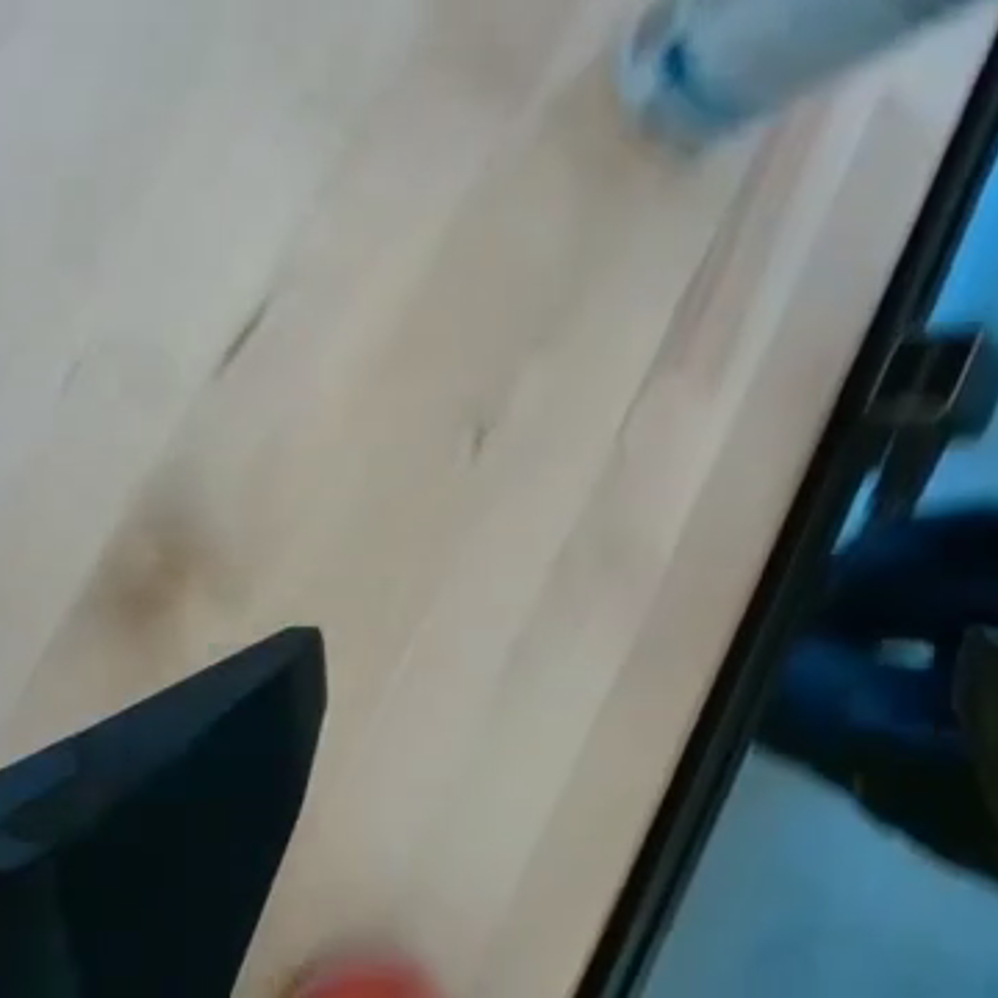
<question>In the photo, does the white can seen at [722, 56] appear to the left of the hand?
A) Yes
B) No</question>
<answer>B)</answer>
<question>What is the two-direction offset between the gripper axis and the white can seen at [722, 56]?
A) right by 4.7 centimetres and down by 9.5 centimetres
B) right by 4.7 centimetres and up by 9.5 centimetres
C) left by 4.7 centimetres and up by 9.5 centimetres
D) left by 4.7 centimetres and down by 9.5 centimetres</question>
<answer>B)</answer>
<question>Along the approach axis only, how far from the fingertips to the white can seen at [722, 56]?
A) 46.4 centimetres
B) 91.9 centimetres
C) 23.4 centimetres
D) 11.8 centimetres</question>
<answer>C)</answer>
